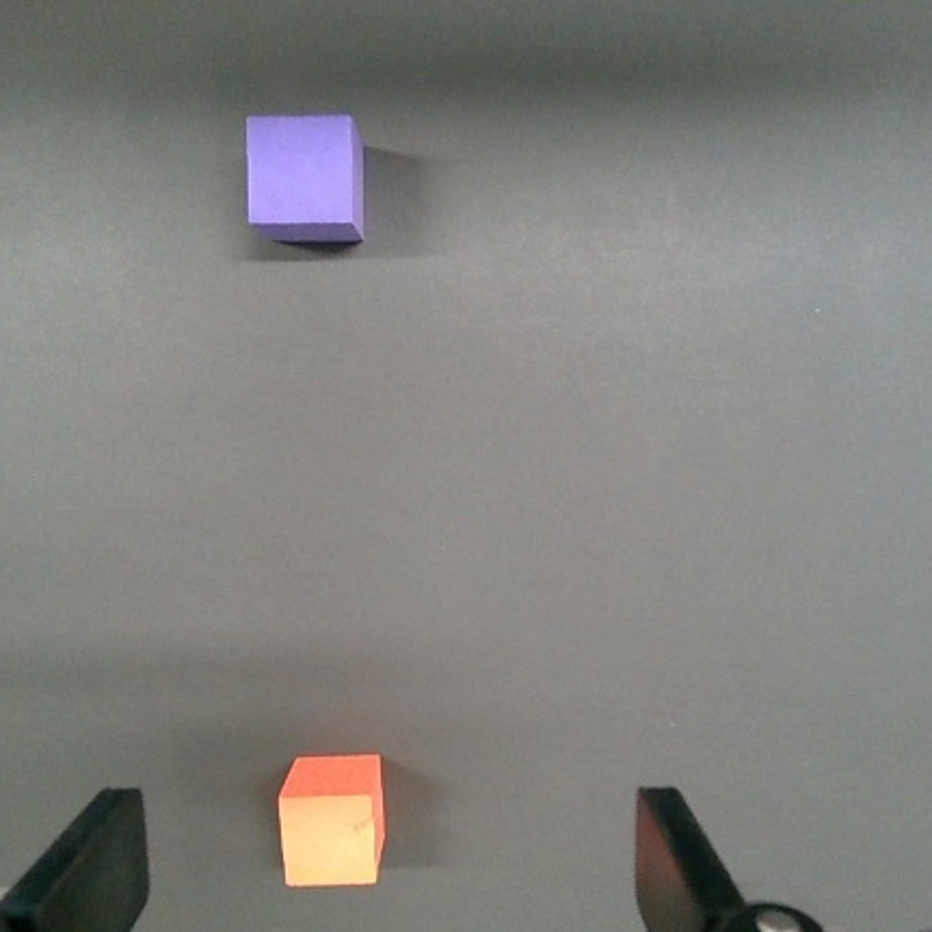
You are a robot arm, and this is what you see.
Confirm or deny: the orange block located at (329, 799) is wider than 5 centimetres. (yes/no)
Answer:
Yes.
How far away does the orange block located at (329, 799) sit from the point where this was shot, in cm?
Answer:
53.9
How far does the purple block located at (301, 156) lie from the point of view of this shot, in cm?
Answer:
47.9
